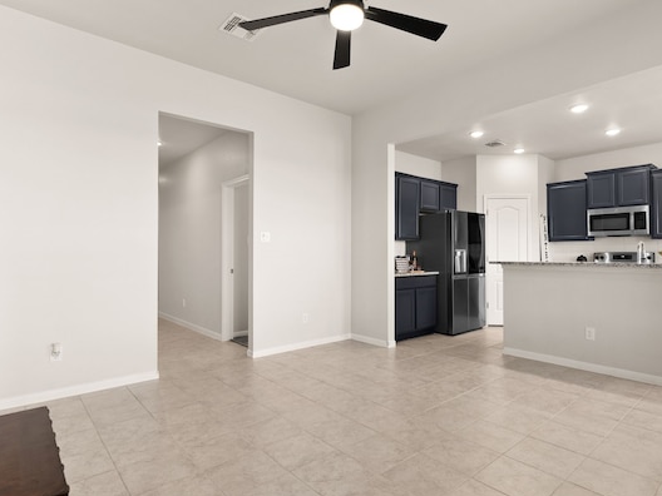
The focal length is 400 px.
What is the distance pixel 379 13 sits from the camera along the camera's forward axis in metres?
2.36

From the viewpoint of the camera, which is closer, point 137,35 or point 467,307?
point 137,35

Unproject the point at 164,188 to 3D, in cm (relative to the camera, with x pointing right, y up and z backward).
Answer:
(-303, 109, -759)

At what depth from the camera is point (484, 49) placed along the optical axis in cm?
356

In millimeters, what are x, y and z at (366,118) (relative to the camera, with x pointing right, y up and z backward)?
(473, 1691, -5235)

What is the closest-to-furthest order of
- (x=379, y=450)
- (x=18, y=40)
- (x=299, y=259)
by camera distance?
1. (x=379, y=450)
2. (x=18, y=40)
3. (x=299, y=259)

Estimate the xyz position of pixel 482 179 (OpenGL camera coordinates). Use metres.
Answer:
(2.49, 1.12, -6.50)

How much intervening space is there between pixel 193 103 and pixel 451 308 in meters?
4.12

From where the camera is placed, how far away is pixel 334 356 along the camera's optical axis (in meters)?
4.49

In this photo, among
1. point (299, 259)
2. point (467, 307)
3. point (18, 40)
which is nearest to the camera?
point (18, 40)

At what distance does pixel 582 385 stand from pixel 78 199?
15.0 feet

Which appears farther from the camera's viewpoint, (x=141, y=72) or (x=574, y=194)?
(x=574, y=194)

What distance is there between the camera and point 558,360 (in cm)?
404

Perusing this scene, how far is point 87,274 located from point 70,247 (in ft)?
0.84

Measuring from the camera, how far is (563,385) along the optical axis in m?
3.42

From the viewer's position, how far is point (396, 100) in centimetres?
479

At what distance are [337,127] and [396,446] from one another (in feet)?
13.3

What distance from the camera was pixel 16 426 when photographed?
126 centimetres

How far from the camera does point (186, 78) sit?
13.3 ft

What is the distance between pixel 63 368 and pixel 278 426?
6.35 ft

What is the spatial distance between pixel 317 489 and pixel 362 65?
141 inches

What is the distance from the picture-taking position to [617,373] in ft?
11.9

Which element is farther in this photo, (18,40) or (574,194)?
(574,194)
